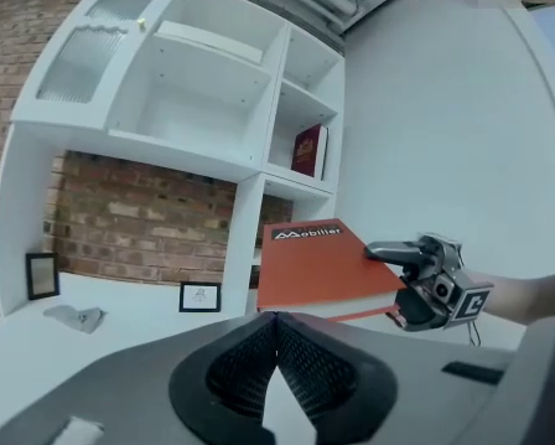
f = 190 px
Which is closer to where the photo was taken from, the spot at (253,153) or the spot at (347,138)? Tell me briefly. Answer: the spot at (253,153)
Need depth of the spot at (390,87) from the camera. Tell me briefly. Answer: Approximately 82.1 cm.
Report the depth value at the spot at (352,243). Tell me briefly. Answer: 29.1 cm from the camera.
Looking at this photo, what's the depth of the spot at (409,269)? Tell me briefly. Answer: The spot at (409,269) sits about 24.1 cm away.
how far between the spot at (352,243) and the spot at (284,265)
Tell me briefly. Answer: About 12.1 cm.
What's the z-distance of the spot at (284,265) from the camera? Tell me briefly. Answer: Roughly 25.2 cm from the viewpoint.
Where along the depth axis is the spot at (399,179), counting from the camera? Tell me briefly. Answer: Somewhere near 78.4 cm.
